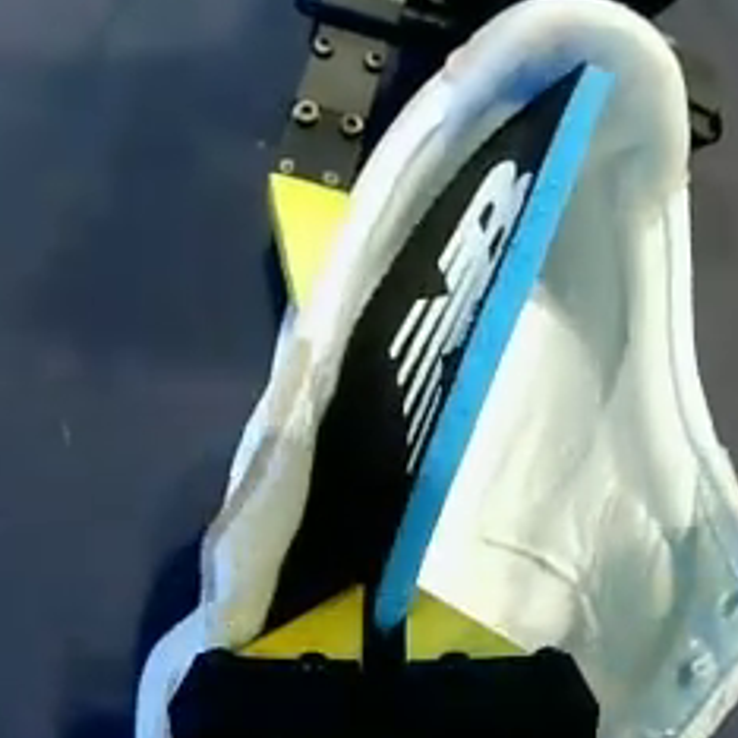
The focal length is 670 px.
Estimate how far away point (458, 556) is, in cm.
15.9
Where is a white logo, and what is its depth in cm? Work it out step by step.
Position in the image: (439, 323)
Edges: (404, 401), (504, 163)
Size in the image = sqrt((504 - 404)**2 + (401 - 163)**2) = 258 px
Physical size ~ 4.5 cm
Depth = focal length * physical size / size in the image = 670 * 4.5 / 258 = 11.7 cm
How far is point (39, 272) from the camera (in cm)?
20.2
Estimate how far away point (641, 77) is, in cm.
11.3
